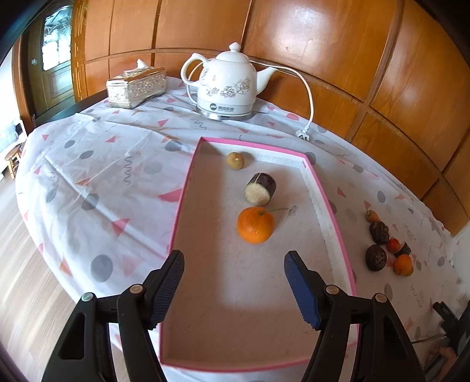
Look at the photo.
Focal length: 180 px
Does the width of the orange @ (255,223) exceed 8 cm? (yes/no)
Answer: no
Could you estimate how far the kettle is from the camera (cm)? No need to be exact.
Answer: 31 cm
